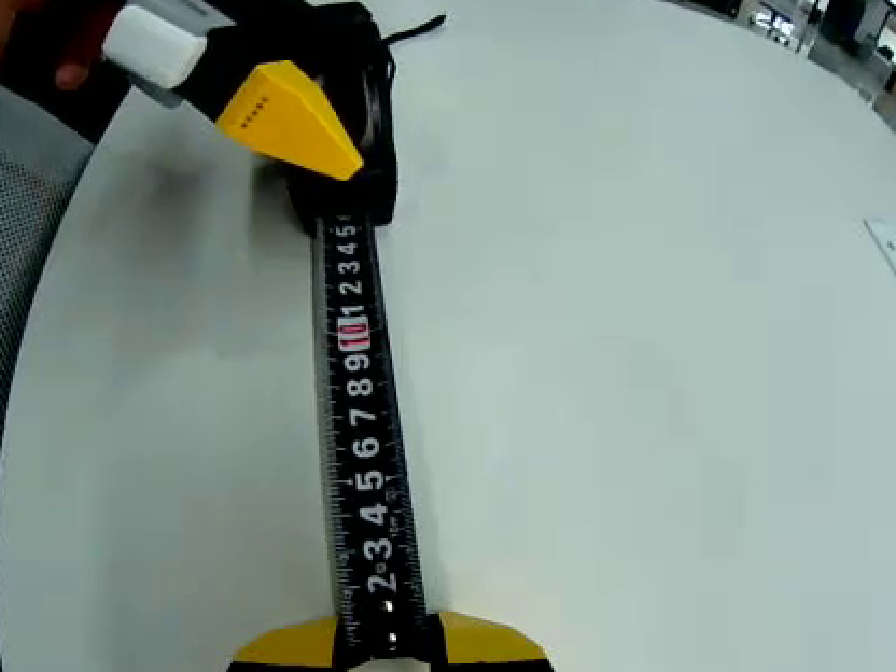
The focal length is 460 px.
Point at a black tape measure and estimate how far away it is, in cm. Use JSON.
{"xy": [380, 604], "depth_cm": 11.2}
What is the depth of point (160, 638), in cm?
12.5
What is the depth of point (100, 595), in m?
0.13
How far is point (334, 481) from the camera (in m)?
0.13
